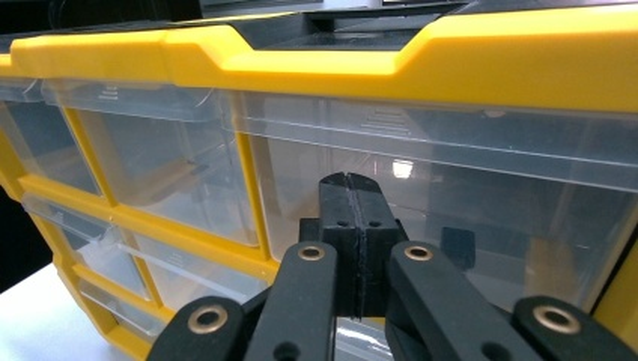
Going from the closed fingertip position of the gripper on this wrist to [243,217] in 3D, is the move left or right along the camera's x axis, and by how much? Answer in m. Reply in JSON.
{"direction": "left", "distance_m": 0.044}

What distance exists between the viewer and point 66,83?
15.0 cm

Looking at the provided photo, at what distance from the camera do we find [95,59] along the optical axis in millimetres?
134

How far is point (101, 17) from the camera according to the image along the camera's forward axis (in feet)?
3.963

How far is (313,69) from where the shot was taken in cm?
8.7

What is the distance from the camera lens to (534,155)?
76mm

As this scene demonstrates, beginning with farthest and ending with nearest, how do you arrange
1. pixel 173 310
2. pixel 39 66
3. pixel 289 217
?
1. pixel 173 310
2. pixel 39 66
3. pixel 289 217

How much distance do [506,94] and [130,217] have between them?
8.10 inches

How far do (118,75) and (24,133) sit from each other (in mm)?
159

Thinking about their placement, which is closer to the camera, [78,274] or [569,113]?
[569,113]

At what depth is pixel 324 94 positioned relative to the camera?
0.286 feet

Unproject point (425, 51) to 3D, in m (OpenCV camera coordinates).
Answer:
(0.023, -0.028, 0.071)

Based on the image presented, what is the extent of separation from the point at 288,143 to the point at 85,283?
0.314 m

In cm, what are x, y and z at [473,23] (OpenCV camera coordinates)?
(3.3, -3.3, 6.9)

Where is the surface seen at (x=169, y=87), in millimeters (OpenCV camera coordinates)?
(-55, -34, 121)

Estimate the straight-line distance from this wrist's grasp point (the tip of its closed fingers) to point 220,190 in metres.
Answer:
0.067

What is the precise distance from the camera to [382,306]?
0.083 metres

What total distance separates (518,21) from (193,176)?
0.139m

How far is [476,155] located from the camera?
0.253ft

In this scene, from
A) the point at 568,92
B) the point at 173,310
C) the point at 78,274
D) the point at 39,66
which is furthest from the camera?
the point at 78,274

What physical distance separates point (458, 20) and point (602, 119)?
36 millimetres

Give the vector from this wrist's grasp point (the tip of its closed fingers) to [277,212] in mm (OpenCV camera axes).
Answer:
(-25, 6, 17)

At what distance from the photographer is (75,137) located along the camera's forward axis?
7.24 inches

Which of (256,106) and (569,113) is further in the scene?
(256,106)

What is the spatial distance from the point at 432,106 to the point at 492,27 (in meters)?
0.021

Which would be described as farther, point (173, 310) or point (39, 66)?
point (173, 310)

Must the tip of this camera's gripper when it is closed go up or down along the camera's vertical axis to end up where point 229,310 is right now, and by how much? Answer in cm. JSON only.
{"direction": "down", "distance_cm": 1.7}
